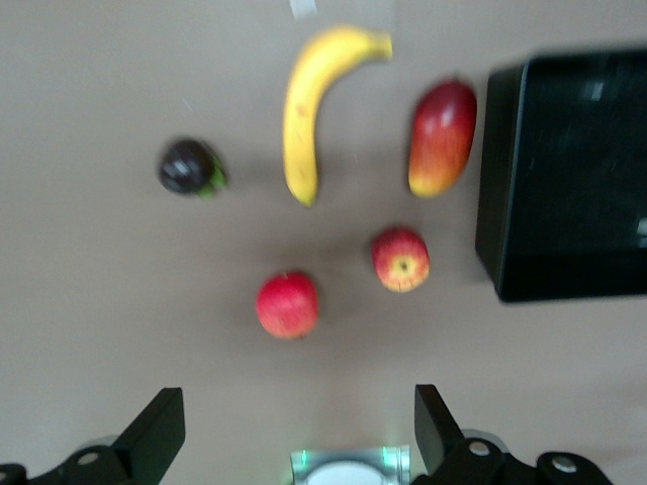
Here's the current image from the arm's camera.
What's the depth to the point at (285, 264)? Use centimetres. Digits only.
50.3

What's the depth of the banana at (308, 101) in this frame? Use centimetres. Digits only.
38.9

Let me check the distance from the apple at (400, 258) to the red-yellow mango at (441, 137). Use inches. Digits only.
5.2

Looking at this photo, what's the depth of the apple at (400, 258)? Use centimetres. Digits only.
43.4

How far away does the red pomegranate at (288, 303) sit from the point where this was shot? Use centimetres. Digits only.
45.2

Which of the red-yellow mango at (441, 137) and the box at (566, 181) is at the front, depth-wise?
red-yellow mango

